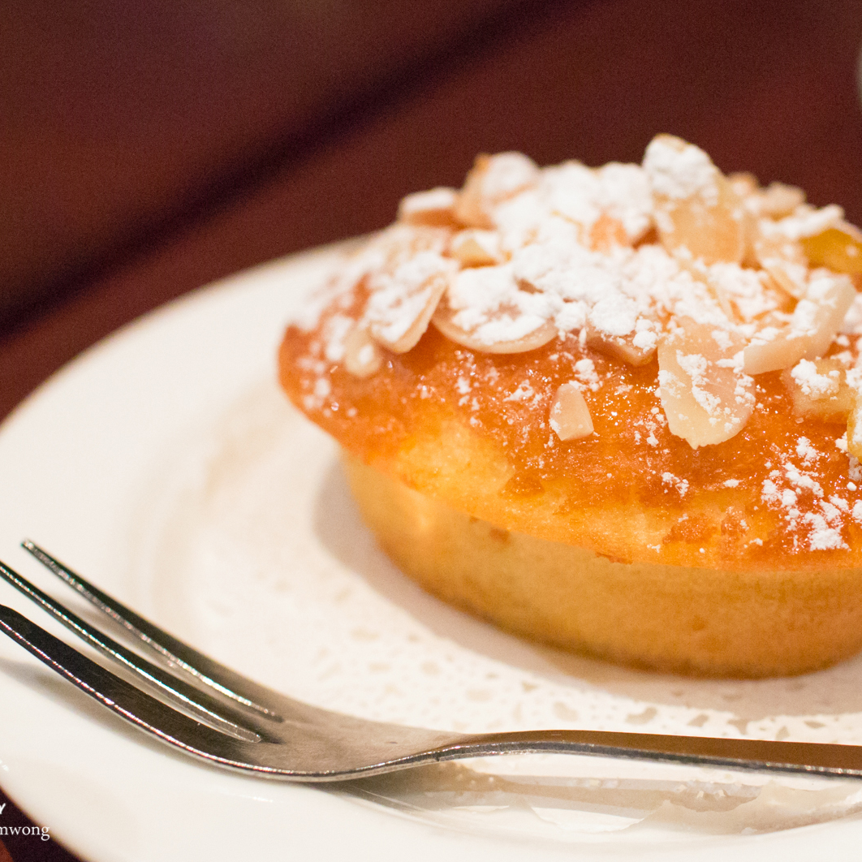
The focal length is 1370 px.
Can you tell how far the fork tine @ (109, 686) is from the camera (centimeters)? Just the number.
14.9
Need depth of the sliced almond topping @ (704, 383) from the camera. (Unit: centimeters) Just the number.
16.2
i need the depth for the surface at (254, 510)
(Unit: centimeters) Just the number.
20.2
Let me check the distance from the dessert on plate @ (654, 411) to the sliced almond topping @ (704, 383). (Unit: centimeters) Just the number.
0.7
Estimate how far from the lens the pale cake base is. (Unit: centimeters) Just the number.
17.0
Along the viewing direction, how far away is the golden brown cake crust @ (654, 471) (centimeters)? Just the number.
16.1
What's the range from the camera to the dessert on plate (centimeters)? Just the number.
16.3
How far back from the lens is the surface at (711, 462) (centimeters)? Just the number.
16.1
